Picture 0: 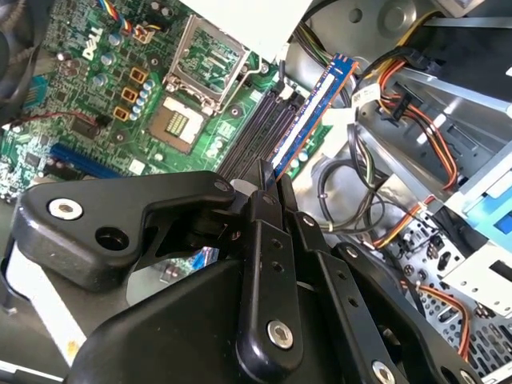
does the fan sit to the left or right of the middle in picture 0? left
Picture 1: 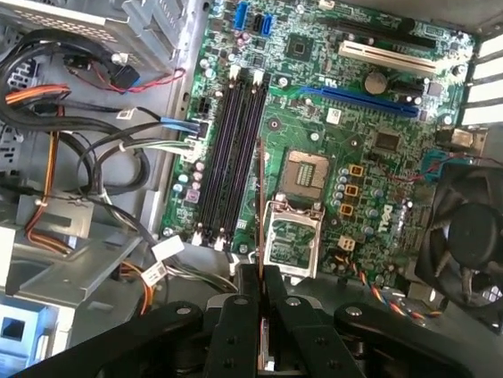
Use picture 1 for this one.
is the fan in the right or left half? right
